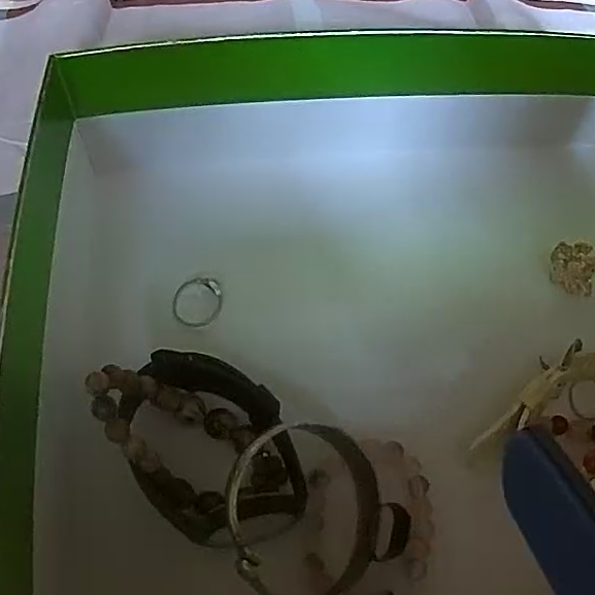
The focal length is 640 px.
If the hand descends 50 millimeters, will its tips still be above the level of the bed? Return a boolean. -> True.
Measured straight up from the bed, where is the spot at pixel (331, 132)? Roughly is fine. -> 21 millimeters.
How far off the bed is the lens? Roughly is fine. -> 219 millimeters.
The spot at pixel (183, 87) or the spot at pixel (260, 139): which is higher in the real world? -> The spot at pixel (183, 87).
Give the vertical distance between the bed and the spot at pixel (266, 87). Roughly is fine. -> 47 millimeters.
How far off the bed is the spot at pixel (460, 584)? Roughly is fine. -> 0 millimeters.
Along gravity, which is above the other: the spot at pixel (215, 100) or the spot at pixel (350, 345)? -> The spot at pixel (215, 100).
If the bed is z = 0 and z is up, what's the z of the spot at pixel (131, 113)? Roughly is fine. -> 39 millimeters.
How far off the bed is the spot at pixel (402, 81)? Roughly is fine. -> 47 millimeters.
